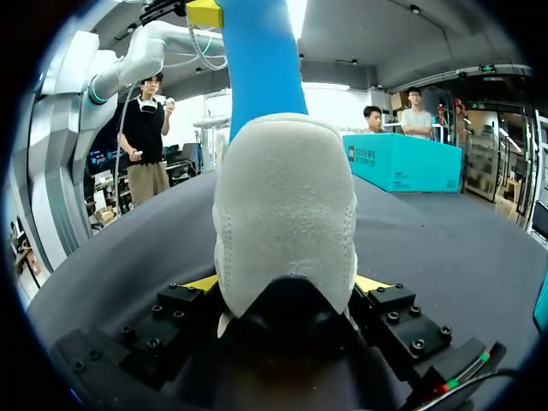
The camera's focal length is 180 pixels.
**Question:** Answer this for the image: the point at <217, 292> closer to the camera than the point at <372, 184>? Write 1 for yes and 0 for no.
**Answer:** 1

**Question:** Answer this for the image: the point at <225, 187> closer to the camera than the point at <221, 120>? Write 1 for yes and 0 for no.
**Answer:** 1

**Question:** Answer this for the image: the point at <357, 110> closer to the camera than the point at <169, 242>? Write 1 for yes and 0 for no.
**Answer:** 0

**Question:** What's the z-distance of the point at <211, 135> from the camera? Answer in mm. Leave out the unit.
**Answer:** 1863

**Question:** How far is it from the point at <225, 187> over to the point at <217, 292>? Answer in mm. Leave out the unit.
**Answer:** 58

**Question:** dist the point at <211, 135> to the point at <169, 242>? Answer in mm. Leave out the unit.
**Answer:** 2037

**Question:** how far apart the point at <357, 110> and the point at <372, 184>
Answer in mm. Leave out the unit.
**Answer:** 4737

